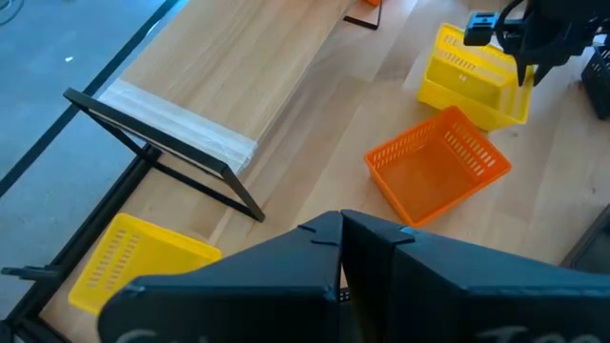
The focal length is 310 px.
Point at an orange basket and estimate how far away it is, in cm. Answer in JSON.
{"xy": [439, 162], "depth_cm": 45.2}
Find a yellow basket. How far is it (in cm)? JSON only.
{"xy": [469, 82], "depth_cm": 50.6}
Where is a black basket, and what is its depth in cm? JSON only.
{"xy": [596, 72], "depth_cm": 46.6}
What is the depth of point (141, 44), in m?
1.676
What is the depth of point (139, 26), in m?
1.739
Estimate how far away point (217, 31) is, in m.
0.391
